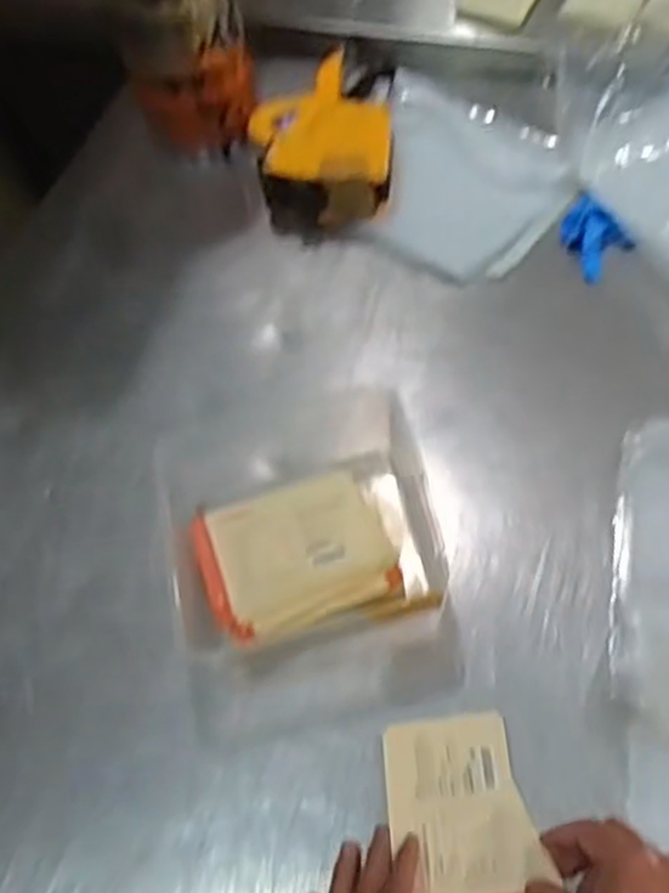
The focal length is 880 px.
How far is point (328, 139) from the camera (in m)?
0.908
